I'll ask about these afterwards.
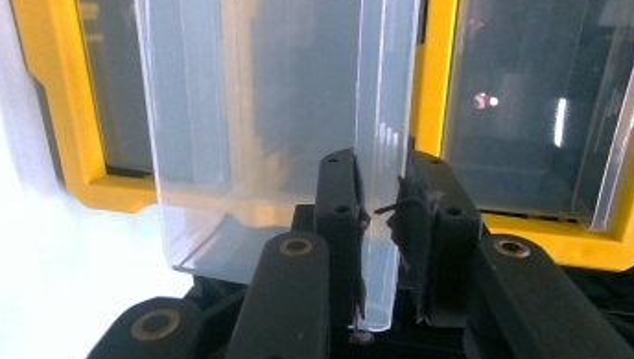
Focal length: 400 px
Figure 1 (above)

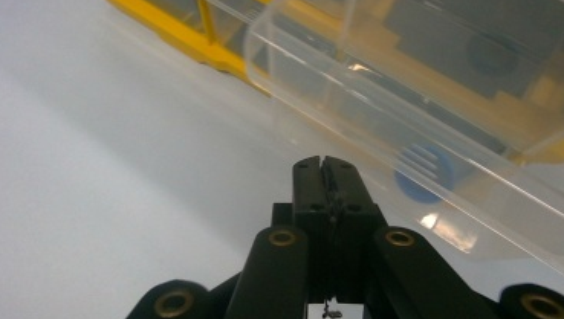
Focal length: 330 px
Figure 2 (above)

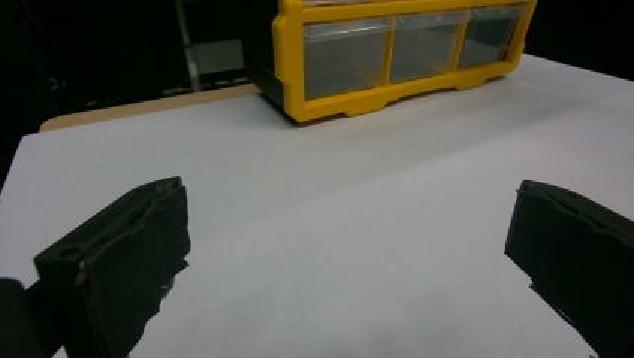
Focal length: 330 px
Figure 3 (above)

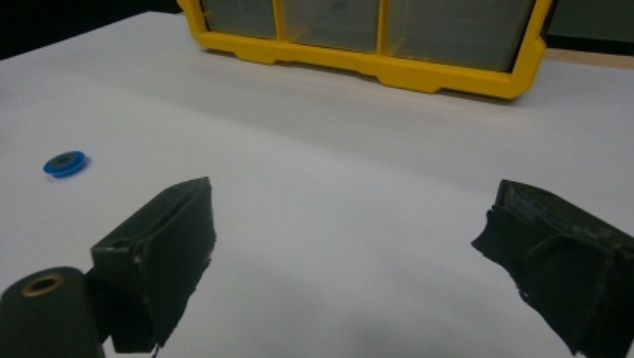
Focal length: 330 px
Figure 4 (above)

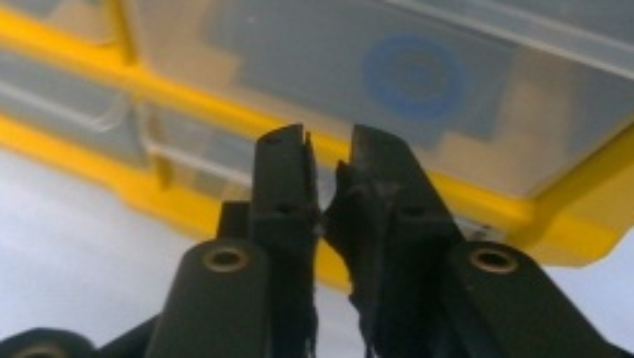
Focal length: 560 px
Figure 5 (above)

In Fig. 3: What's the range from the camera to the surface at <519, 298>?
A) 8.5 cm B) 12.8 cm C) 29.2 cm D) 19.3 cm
D) 19.3 cm
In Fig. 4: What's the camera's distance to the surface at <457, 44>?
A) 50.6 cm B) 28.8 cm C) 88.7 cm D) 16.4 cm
B) 28.8 cm
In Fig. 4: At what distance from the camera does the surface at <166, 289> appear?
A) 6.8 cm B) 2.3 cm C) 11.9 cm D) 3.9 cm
A) 6.8 cm
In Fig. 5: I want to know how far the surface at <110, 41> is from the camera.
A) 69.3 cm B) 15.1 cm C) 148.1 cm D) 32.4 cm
B) 15.1 cm
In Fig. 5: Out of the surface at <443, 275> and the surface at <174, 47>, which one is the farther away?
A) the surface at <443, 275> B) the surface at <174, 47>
B) the surface at <174, 47>
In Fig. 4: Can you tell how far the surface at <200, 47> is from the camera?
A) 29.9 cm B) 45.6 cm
B) 45.6 cm
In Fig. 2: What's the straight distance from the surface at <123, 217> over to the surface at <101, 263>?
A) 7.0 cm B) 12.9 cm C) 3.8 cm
C) 3.8 cm
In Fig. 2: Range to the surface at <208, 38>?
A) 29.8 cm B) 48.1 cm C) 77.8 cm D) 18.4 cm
A) 29.8 cm
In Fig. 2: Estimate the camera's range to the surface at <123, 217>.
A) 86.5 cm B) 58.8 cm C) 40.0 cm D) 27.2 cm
D) 27.2 cm
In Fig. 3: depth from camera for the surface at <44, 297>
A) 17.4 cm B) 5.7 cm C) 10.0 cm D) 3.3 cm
B) 5.7 cm
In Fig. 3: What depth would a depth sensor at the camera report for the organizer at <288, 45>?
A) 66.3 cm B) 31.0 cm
B) 31.0 cm
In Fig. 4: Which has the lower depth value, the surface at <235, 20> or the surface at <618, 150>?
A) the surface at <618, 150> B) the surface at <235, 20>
A) the surface at <618, 150>
